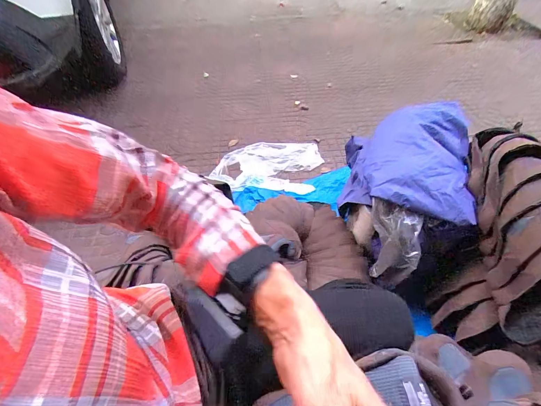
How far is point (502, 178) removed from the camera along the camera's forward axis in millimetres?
578

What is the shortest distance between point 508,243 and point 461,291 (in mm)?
185

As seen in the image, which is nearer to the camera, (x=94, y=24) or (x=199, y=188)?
(x=199, y=188)

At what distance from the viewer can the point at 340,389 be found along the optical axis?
161 mm

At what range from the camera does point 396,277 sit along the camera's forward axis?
0.652m

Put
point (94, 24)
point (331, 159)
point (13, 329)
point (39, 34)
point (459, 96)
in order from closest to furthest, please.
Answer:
point (13, 329), point (39, 34), point (331, 159), point (94, 24), point (459, 96)

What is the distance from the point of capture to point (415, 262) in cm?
61.0

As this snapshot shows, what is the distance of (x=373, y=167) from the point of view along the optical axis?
0.686 m

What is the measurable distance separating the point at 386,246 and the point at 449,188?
18.7cm

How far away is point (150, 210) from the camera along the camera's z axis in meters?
0.263

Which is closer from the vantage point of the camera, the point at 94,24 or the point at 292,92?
the point at 94,24

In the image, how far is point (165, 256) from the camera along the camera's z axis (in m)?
0.737

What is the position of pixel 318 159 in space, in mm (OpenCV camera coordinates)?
(214, -191, 1216)

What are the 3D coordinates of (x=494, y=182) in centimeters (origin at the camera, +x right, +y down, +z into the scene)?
(48.3, -4.5, 58.9)

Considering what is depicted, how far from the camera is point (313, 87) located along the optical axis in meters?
1.771

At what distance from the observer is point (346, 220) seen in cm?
79.6

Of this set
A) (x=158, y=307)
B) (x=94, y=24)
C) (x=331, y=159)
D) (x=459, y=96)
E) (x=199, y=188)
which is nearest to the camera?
(x=199, y=188)

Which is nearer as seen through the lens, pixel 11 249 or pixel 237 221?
pixel 11 249

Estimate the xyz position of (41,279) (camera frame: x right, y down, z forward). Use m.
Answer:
(-0.128, 0.043, 0.153)

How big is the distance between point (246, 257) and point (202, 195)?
81 millimetres

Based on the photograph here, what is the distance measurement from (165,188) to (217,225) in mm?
65

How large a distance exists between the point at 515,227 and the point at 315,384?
610mm

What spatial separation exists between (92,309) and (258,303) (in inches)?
4.46
